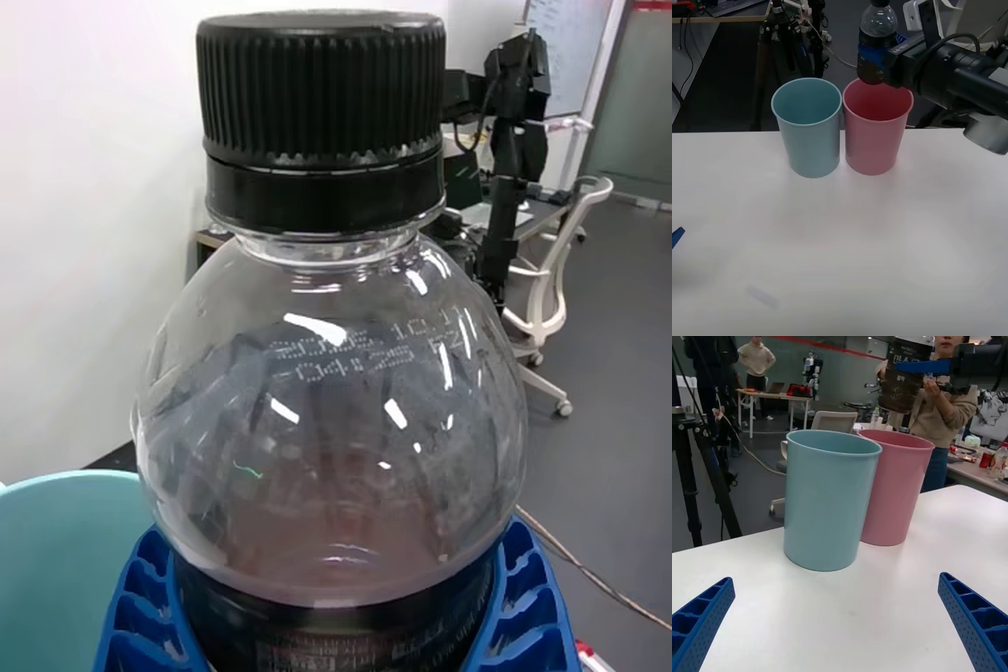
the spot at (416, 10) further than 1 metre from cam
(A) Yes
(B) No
(A)
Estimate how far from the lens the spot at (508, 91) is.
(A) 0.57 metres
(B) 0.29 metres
(A)
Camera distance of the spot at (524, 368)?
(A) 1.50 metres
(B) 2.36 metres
(B)
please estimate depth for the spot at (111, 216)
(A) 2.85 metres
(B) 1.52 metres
(B)
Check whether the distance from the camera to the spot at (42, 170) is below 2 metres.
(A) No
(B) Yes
(B)
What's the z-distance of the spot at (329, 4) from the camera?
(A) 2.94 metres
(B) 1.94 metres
(B)
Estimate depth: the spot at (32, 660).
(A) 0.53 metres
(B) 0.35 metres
(B)
